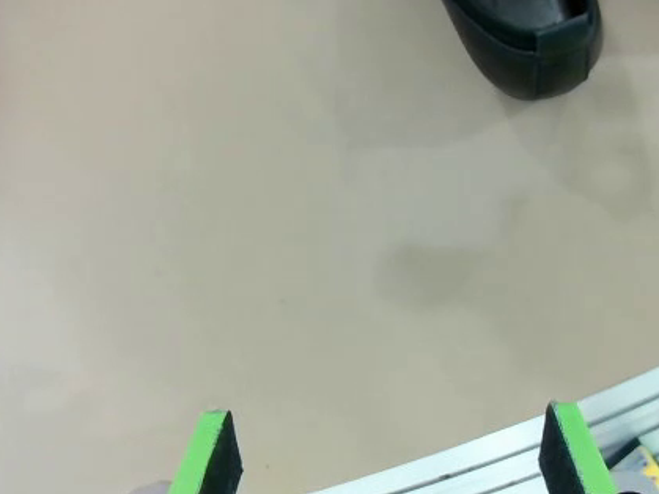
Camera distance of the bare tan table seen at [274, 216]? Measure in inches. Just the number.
14.0
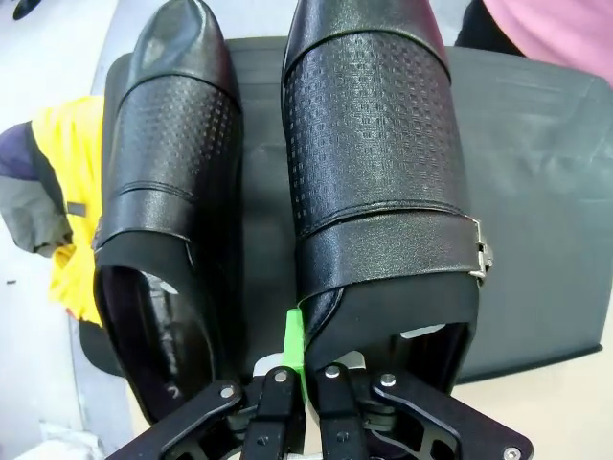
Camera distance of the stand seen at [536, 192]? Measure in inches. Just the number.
8.7
